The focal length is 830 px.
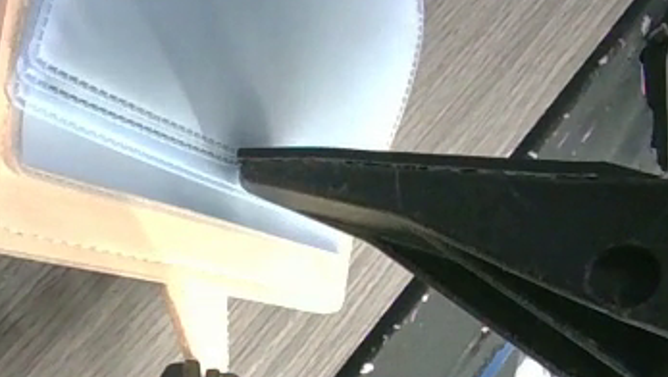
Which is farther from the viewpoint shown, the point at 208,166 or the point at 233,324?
the point at 233,324

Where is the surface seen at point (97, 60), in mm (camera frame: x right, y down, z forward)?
(-39, -21, 135)

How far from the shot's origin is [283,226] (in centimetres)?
17.7

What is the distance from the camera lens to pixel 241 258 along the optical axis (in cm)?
16.8

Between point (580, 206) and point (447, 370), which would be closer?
point (580, 206)

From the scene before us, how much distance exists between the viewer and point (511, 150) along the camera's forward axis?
28.6 cm

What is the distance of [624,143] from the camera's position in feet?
1.167

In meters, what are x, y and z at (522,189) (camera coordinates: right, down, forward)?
(0.025, 0.001, 0.120)

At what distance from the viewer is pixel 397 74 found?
0.196 m

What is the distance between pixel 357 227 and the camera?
0.155 meters

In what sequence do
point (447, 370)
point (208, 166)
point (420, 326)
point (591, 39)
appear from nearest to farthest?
point (208, 166) < point (420, 326) < point (447, 370) < point (591, 39)

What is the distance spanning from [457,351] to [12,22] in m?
0.205

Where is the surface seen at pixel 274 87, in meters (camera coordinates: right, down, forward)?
(-0.012, -0.020, 0.167)

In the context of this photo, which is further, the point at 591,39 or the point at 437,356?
the point at 591,39

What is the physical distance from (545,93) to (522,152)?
2.1 cm

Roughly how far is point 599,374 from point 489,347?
0.522ft

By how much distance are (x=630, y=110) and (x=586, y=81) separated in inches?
1.68

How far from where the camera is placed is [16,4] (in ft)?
0.413

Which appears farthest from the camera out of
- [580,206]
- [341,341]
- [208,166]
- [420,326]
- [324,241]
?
[420,326]

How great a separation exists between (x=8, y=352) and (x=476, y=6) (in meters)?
0.165

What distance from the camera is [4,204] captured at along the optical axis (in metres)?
0.123

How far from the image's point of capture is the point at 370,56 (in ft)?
0.613

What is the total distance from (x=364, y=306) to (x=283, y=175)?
3.96 inches
